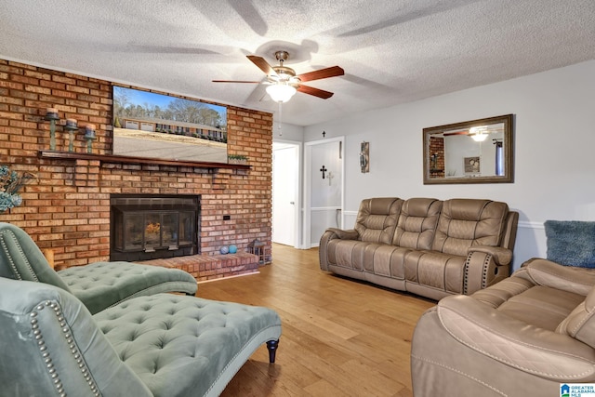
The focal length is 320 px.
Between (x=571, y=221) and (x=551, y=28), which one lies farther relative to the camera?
(x=571, y=221)

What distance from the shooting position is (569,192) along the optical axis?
3.26 metres

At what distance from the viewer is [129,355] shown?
51.4 inches

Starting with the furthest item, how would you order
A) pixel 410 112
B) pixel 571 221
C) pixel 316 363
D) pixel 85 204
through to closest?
1. pixel 410 112
2. pixel 85 204
3. pixel 571 221
4. pixel 316 363

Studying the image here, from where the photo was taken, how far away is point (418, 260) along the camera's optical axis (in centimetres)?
333

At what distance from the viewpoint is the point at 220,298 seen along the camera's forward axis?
3.30 m

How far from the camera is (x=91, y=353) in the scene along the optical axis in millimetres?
796

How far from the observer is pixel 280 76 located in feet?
9.29

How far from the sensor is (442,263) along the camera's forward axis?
316cm

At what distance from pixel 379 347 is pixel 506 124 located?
117 inches

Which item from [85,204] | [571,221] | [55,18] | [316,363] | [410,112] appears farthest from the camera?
[410,112]

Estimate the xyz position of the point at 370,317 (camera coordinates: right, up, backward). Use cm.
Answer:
(64, -104, -282)

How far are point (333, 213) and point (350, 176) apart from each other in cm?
136

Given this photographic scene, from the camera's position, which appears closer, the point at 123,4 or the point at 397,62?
the point at 123,4

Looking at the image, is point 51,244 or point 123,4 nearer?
point 123,4

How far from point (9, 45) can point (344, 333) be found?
3825 mm

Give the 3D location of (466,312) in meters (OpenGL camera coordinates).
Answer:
(0.66, -0.45, -1.25)

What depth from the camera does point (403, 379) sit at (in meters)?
1.87

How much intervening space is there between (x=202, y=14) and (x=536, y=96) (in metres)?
3.47

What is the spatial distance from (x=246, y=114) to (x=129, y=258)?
2551 mm

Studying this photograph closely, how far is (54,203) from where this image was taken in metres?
3.39

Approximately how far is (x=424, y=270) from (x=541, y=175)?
5.42ft

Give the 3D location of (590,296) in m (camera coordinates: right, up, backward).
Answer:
(1.02, -0.34, -1.12)
